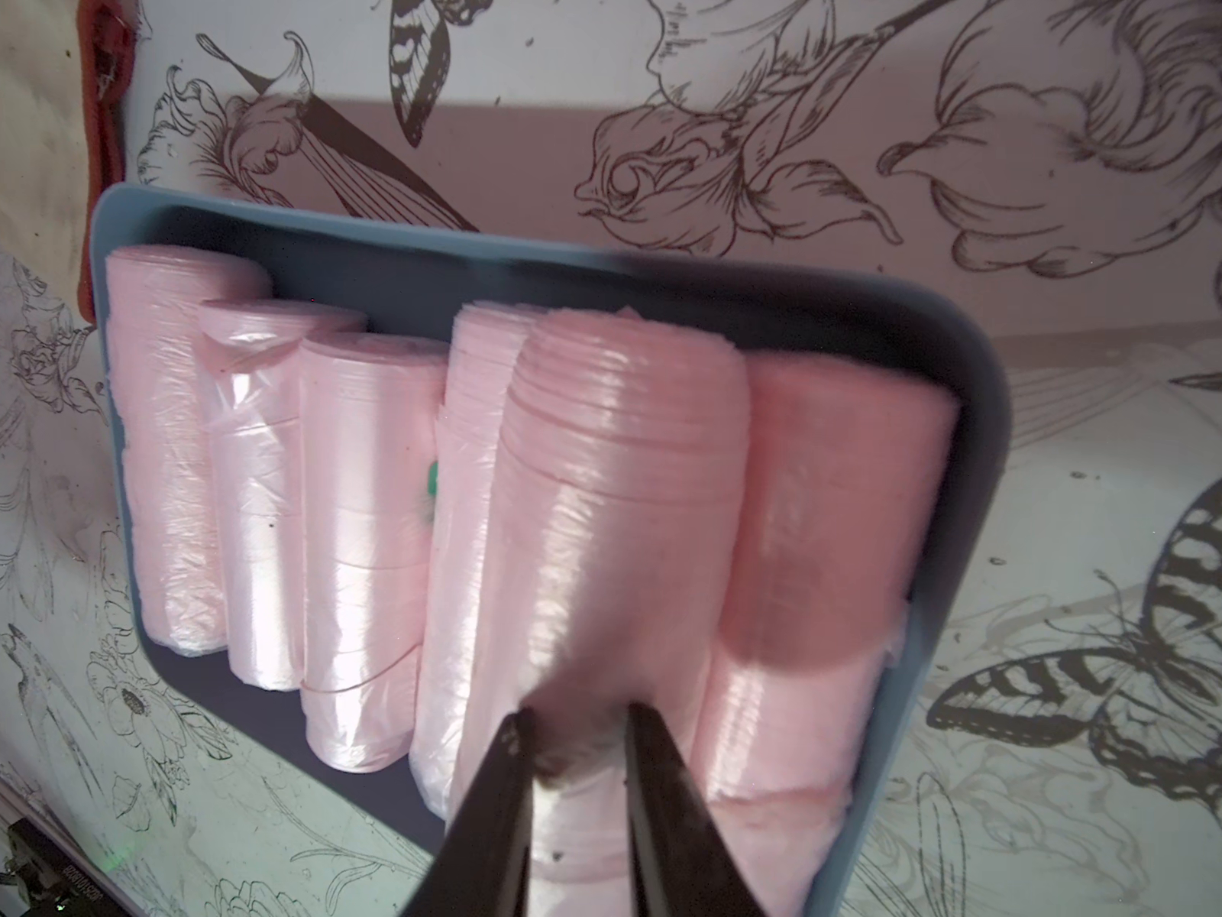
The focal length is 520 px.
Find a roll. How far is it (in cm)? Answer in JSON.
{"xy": [161, 278], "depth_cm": 16.2}
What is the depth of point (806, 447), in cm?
9.3
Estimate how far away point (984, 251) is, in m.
0.116
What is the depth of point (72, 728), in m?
0.371
